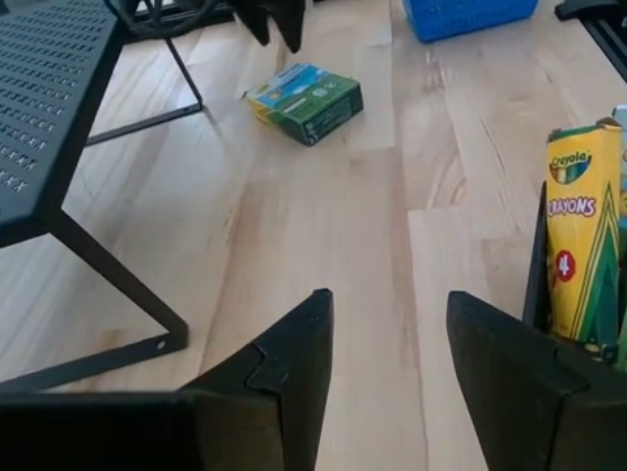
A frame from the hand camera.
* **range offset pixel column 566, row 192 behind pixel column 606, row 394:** 14 cm
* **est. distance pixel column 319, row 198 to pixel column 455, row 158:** 11 cm
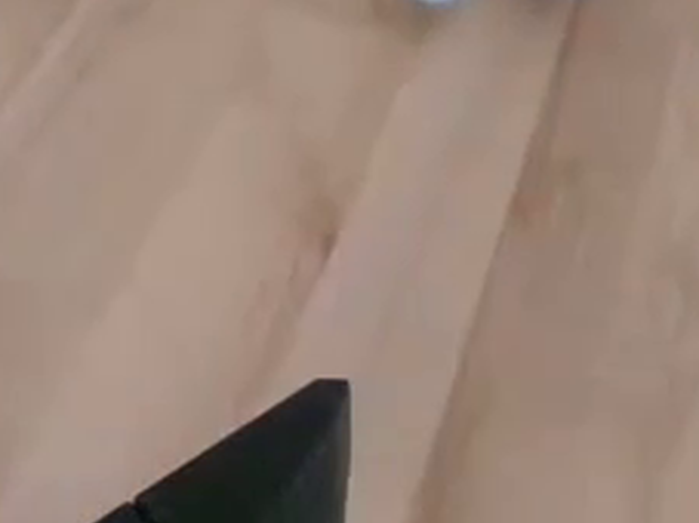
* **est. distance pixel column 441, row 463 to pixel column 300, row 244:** 7 cm
